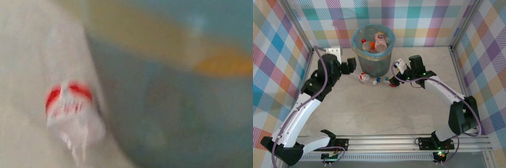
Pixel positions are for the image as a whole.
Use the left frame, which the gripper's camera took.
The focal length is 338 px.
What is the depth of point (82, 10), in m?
0.157
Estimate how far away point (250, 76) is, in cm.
18.9
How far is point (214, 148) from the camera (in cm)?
28.1
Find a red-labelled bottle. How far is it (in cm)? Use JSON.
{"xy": [72, 115], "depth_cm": 35.3}
